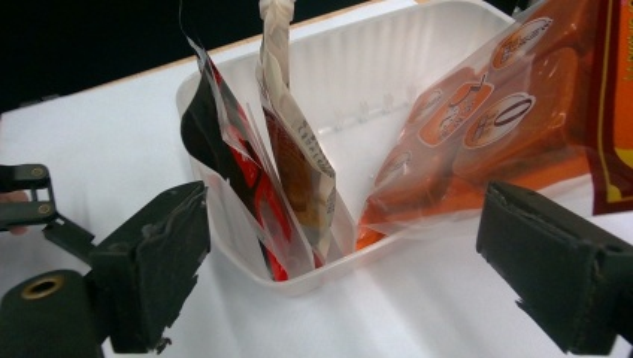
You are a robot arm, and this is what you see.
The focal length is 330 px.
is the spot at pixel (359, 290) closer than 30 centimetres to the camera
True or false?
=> true
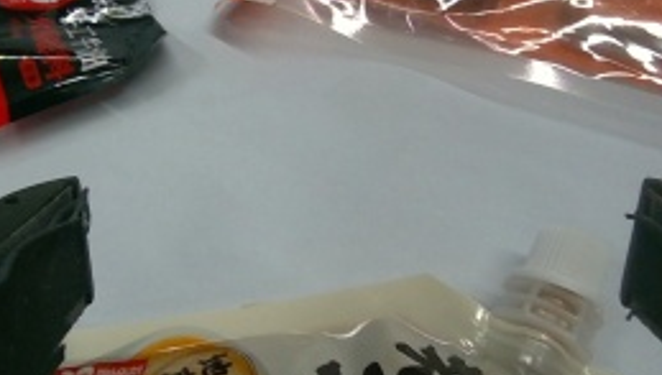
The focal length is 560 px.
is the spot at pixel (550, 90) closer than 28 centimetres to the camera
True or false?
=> true
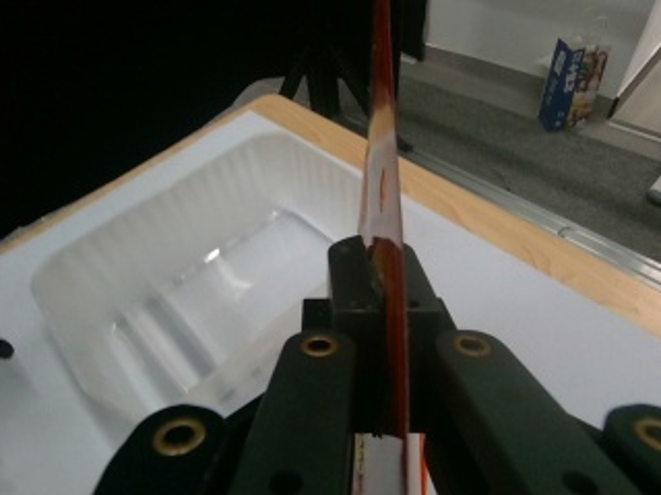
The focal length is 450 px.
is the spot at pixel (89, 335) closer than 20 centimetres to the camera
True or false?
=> false
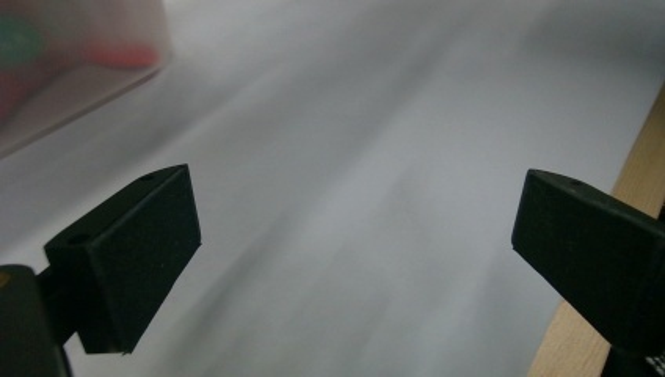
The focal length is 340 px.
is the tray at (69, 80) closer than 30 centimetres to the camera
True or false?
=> true
